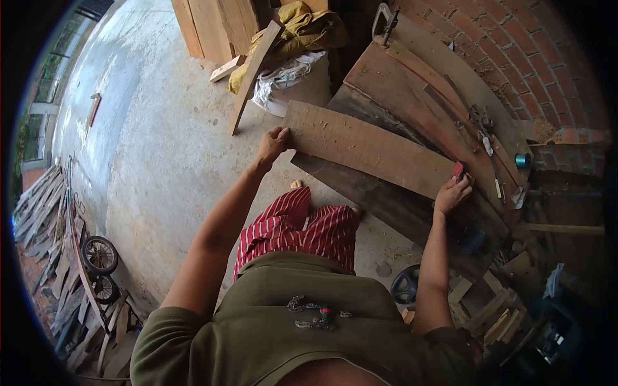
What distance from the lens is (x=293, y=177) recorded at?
50.04 inches

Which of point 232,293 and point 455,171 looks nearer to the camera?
point 232,293

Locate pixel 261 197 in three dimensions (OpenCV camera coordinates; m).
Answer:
(-0.356, 0.020, 1.287)

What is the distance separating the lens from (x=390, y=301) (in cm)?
21.8

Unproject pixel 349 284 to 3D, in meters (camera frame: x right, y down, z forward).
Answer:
(0.041, 0.107, 0.217)

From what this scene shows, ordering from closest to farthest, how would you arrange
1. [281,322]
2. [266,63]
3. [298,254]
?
[281,322] < [298,254] < [266,63]

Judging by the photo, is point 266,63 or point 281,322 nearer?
point 281,322

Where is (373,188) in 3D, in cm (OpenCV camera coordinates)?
(16.0, -1.6, 53.2)

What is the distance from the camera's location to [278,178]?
1279 mm

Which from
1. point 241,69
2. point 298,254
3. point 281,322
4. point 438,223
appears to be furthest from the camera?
point 241,69

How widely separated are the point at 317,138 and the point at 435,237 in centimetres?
39.1

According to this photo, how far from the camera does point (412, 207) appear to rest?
531 mm

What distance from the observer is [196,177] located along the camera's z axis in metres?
1.289

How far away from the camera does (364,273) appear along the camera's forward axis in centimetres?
137.4

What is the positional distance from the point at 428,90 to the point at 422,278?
1.723ft

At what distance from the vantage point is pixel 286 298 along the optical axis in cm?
19.0

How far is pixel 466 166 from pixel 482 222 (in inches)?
8.77

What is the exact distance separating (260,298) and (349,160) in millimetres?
409

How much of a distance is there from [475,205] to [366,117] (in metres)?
0.471

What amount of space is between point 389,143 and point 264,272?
0.438 meters

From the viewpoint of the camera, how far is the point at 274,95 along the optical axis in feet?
2.765

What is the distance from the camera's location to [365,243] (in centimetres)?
132.3

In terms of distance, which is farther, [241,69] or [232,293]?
[241,69]
